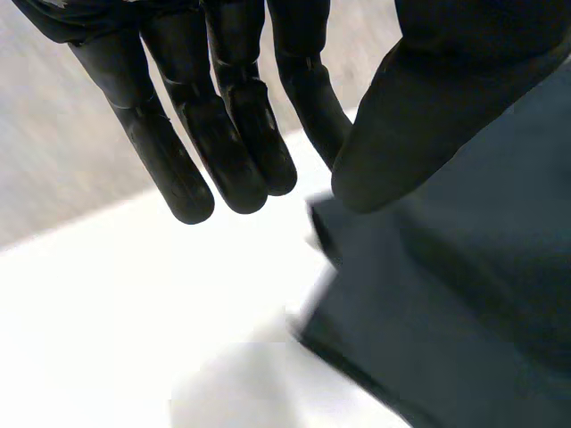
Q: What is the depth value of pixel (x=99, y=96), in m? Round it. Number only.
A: 0.51
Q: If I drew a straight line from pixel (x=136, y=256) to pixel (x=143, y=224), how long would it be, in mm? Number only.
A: 69
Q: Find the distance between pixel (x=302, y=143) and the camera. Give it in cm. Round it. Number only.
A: 59
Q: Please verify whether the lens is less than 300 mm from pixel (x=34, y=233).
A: No.
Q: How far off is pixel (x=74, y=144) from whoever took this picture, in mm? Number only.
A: 518
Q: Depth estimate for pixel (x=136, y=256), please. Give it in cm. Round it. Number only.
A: 43
